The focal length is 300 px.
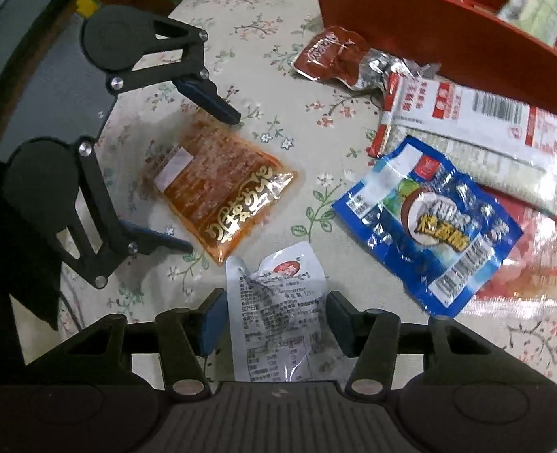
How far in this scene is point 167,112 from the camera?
9.98 inches

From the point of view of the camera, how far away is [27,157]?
97 mm

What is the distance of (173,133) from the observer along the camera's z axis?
24.1 centimetres

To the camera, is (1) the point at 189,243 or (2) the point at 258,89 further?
(2) the point at 258,89

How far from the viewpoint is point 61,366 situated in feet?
0.173

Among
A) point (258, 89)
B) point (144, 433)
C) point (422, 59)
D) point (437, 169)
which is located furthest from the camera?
point (258, 89)

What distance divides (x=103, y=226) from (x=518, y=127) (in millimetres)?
227

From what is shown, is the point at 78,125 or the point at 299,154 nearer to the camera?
the point at 78,125

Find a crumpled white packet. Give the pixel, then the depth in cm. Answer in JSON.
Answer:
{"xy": [276, 318], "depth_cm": 13.6}

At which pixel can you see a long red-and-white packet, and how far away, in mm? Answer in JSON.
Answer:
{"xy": [482, 136], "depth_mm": 136}

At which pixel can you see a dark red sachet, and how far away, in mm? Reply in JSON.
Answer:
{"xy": [332, 54], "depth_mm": 206}

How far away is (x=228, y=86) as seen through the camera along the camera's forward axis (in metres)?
0.241

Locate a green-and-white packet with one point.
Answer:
[534,6]

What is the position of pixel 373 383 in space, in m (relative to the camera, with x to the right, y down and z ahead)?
(0.021, 0.034, 0.058)

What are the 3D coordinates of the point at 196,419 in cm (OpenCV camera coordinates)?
(-1.5, 3.6, 4.7)

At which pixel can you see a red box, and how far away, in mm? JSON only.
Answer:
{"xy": [442, 34], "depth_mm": 156}

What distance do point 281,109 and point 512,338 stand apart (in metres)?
0.220

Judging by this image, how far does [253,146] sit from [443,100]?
0.434ft

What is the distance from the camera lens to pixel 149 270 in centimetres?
20.7

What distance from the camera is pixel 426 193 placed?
0.147 m

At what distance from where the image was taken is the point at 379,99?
0.195m

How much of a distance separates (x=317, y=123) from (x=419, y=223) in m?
0.102

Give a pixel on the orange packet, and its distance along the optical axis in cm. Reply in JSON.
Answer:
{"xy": [220, 193], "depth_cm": 20.3}
